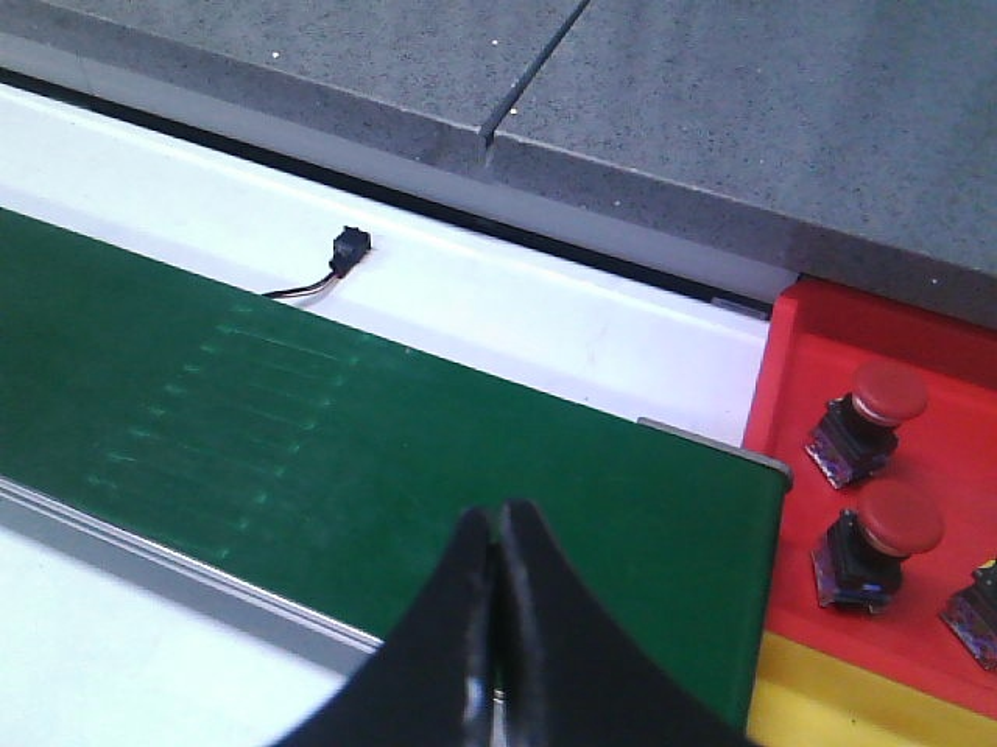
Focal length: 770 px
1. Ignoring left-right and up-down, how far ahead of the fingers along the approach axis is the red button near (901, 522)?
Ignoring sideways offset, the red button near (901, 522) is ahead of the fingertips along the gripper's pointing direction by 20cm.
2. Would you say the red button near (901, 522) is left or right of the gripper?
To bring the tool in line with the red button near (901, 522), nudge it right.
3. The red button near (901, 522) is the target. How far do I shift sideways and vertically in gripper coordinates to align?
The alignment correction needed for the red button near (901, 522) in the gripper's frame is 18cm right and 12cm down.
